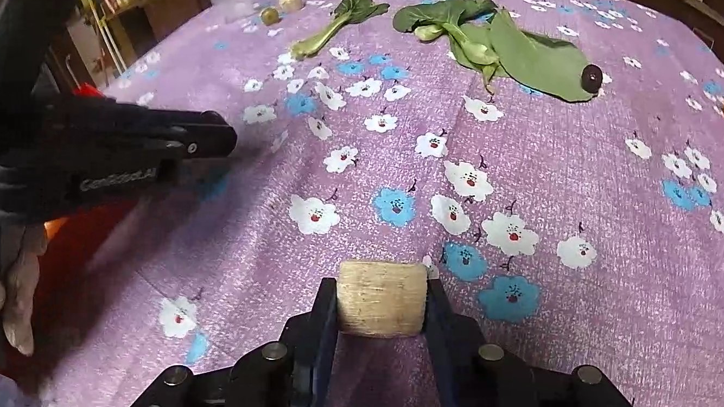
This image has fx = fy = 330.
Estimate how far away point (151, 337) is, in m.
0.129
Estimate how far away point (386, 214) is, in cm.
16.3
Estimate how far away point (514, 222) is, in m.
0.152
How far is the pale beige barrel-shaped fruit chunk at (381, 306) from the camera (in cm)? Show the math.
Physical size ≈ 2.7 cm
Opposite edges: (380, 337), (383, 261)
Size in pixels = √((383 − 380)² + (337 − 261)²) = 76 px
Distance = focal length × physical size ÷ size in pixels = 330 × 2.7 ÷ 76 = 11.7 cm
